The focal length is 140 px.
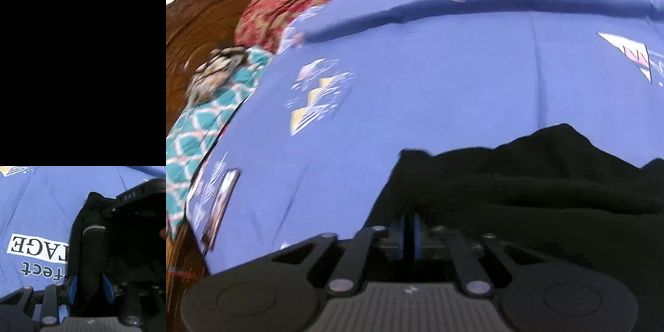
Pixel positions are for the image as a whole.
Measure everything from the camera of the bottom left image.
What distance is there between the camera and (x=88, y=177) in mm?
341

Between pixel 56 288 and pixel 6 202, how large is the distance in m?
0.20

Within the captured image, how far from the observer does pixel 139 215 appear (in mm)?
193

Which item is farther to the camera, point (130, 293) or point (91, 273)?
point (91, 273)

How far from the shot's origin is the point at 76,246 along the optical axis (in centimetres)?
18.5

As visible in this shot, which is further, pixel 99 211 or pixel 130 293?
pixel 99 211

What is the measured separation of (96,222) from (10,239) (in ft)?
0.42

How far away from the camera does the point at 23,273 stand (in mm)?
166

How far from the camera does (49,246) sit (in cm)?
20.0

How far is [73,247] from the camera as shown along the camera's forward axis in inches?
7.34

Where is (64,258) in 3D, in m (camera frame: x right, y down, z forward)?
(-0.026, 0.013, 0.197)

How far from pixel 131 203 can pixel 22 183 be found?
0.23 meters

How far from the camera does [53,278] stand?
17.6 centimetres

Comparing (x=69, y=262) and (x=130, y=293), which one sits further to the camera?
(x=69, y=262)

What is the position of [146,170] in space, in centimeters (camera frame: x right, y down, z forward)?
(26.9, -33.4, 49.1)

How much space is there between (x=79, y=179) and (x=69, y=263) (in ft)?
0.79

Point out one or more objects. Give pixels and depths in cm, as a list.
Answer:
- black pants [94,247]: 16.8 cm
- blue sheet [30,200]: 23.5 cm
- printed label [38,247]: 19.3 cm

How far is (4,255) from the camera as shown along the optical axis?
17.1 centimetres
